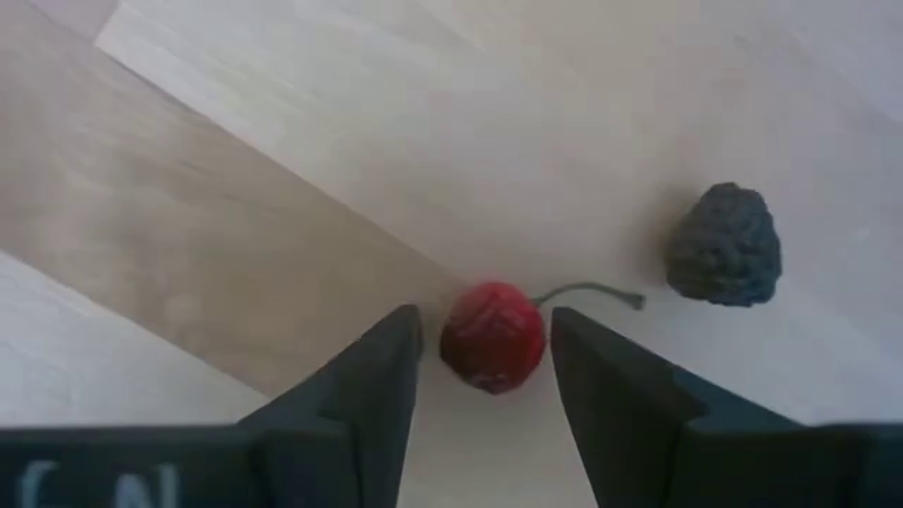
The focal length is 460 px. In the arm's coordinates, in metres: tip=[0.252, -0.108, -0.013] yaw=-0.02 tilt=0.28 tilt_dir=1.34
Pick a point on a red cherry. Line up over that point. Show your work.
Red cherry: at (493, 336)
Spot straight below the gripper: (495, 332)
Error right in the image ≈ -0.002 m
Error up in the image ≈ 0.002 m
Image right, in the arm's axes = (cos(yaw), sin(yaw)) = (cos(-0.02), sin(-0.02)) = (1.000, -0.020)
Image up, in the arm's axes = (-sin(yaw), cos(yaw)) = (0.020, 1.000)
Move = error right * image right + error up * image up = -0.002 * (1.000, -0.020) + 0.002 * (0.020, 1.000) = (-0.002, 0.002) m
Target = tip + move = (0.252, -0.108) + (-0.002, 0.002) = (0.250, -0.106) m
Length of the move = sqrt((-0.002)^2 + 0.002^2) = 0.003 m
Lined up before the move (within 0.02 m)? 0.003 < 0.02, so yes
